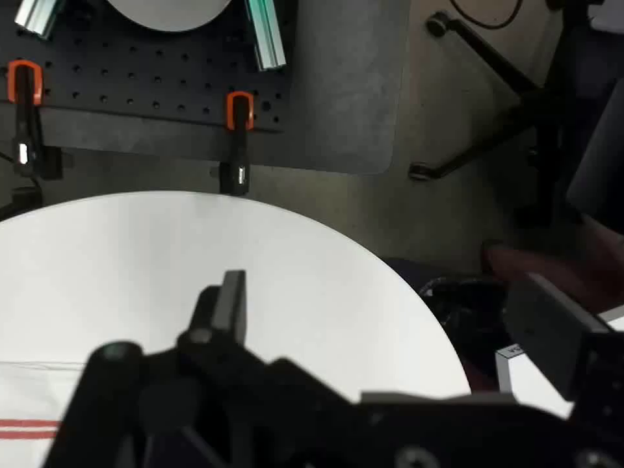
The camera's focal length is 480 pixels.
The camera is separated from the towel near [9, 396] by 51.1 cm.
Measured in 3D, the distance from the table near [142, 260] to the spot at [288, 181] is 88.3 cm.
The distance separating the towel near [9, 396] and the spot at [556, 199] is roughly 160.8 cm.
The estimated depth of the table near [142, 260] from the camera is 53.5 cm.
The distance from the spot at [178, 221] to the spot at [517, 381] is 54.2 cm.
From where the picture was taken, the spot at [556, 199] is about 161.2 cm away.
From where the picture was taken, the spot at [58, 233] is about 50.5 cm away.
Weighing the spot at [517, 381] against the spot at [288, 181] for camera distance, the nearer is the spot at [517, 381].
